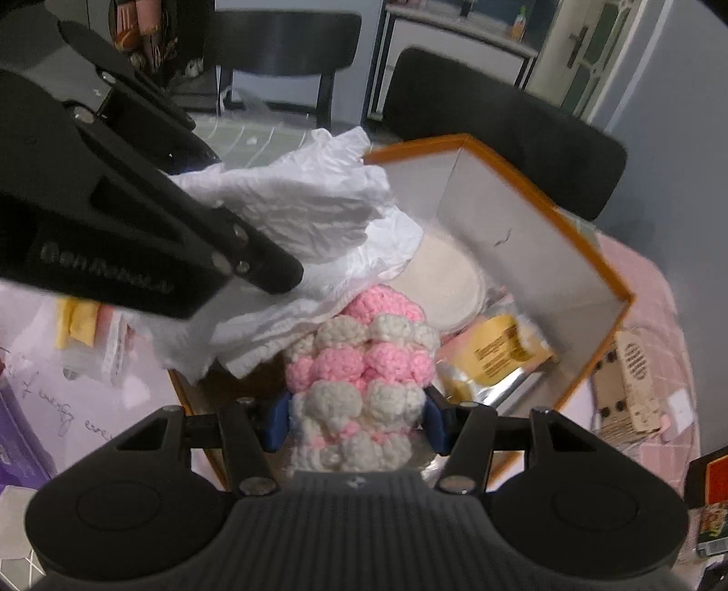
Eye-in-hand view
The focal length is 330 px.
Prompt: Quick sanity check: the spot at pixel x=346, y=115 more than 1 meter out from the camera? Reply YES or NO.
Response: YES.

